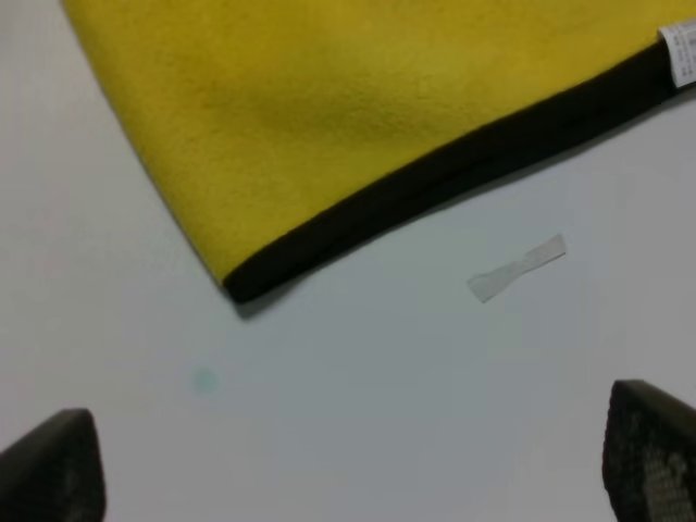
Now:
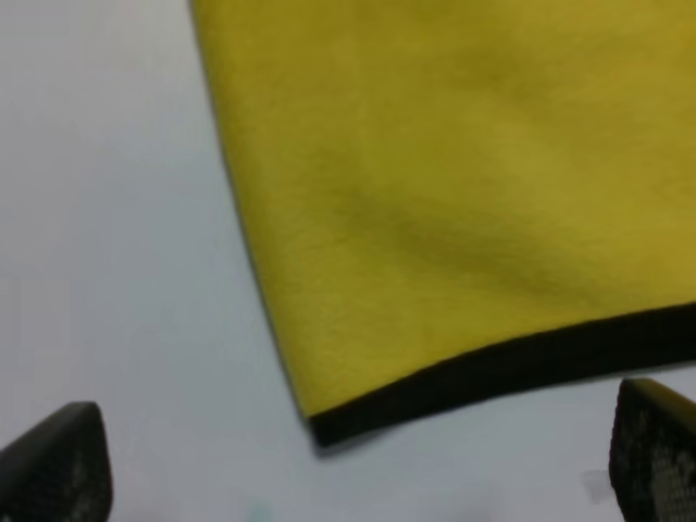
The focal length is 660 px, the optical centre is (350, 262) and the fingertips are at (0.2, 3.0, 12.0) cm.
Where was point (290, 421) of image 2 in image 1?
[212, 294]
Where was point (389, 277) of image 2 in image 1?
[263, 152]
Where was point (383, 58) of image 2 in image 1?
out of view
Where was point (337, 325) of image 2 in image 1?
[226, 199]
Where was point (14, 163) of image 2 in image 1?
out of view
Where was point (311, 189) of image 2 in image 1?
[177, 91]
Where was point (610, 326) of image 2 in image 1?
[456, 147]
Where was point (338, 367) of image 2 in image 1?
[234, 232]
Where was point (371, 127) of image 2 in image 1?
[213, 26]
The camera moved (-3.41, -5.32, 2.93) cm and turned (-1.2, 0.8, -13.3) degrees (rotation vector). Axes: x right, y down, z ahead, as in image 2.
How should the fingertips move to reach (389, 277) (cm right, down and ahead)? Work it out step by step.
Same point in image 1: (263, 152)
Lens distortion: small
Without the rotation = (263, 152) rotated by (1.2, -0.8, 13.3) degrees = (283, 119)
Parallax in y = 119 − 277 = -158 px
Pixels from centre = 119 − 262 = -143 px
Depth = (focal length × move down − pixels from centre × move ahead) ÷ parallax = (660 × (-5.32) − (-143) × 2.93) ÷ (-158) = (-3511.2 − (-418.99)) ÷ (-158) = -3092.21 ÷ (-158) = 19.6 cm
Right of the camera = (x − centre x) × depth ÷ focal length = (389 − 350) × 19.6 ÷ 660 = 1.2 cm
Down from the camera = (y − centre y) × depth ÷ focal length = (277 − 262) × 19.6 ÷ 660 = 0.4 cm
From the fingertips = (right, down, depth) − fingertips = (1.2, 0.4, 19.6) − (0.2, 3.0, 12.0) = (1.0, -2.6, 7.6) cm
Is that point where the fingertips would close? no
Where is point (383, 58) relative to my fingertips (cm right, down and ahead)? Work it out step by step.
Same point in image 1: out of view, so can't triangulate
Depth ≈ 19.3 cm
Right of the camera = (x − centre x) × depth ÷ focal length = (383 − 350) × 19.3 ÷ 660 = 1.0 cm
Down from the camera = (y − centre y) × depth ÷ focal length = (58 − 262) × 19.3 ÷ 660 = -6.0 cm
From the fingertips = (right, down, depth) − fingertips = (1.0, -6.0, 19.3) − (0.2, 3.0, 12.0) = (0.8, -9.0, 7.3) cm
Is that point where the fingertips would close? no
